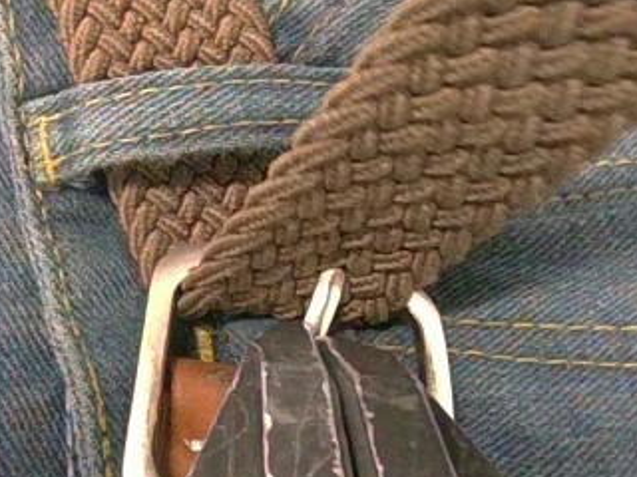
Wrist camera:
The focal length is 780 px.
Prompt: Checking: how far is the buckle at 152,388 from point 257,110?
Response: About 0.041 meters

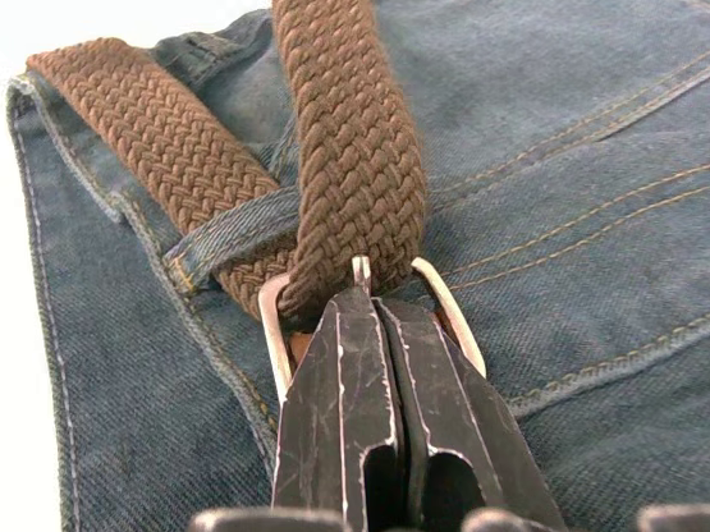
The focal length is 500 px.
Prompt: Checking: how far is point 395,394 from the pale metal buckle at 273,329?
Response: About 0.040 meters

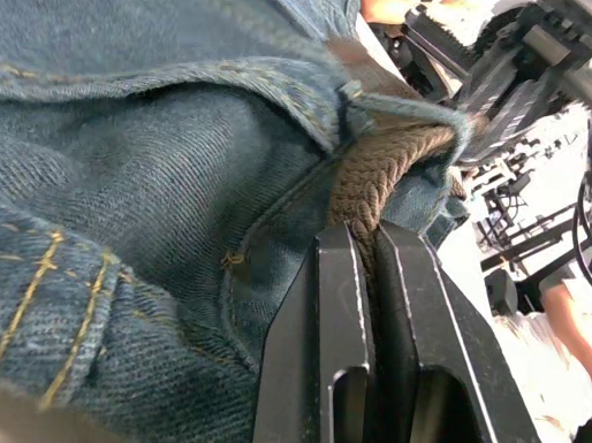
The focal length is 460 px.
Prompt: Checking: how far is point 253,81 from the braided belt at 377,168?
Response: About 0.052 meters

